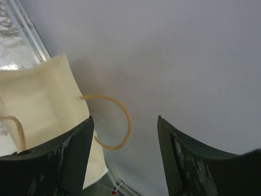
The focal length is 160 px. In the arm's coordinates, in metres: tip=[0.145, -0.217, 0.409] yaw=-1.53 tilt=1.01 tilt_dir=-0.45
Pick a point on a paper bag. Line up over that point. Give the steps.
Paper bag: pixel (41, 102)
Spot straight below the gripper: (48, 103)
Error right in the image ≈ -0.018 m
Error up in the image ≈ 0.004 m
Image right, in the arm's axes = (cos(yaw), sin(yaw)) = (cos(-1.53), sin(-1.53)) = (0.041, -0.999)
Image up, in the arm's axes = (-sin(yaw), cos(yaw)) = (0.999, 0.041)
Move = error right × image right + error up × image up = -0.018 × (0.041, -0.999) + 0.004 × (0.999, 0.041) = (0.003, 0.018) m
New position = tip + move = (0.145, -0.217) + (0.003, 0.018) = (0.148, -0.199) m
Length of the move = √(0.003² + 0.018²) = 0.018 m
Lined up before moving (within 0.02 m)? 0.018 < 0.02, so yes
